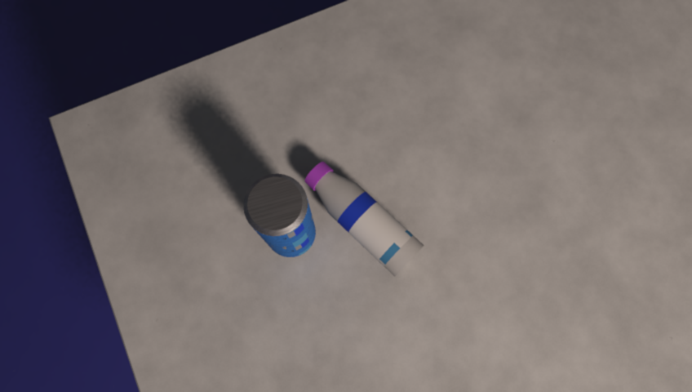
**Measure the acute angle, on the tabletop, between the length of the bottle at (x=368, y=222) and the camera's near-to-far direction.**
47 deg

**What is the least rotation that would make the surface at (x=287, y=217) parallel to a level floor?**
0 deg

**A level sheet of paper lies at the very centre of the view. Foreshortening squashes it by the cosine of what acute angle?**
15 deg

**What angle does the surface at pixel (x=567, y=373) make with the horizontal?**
0 deg

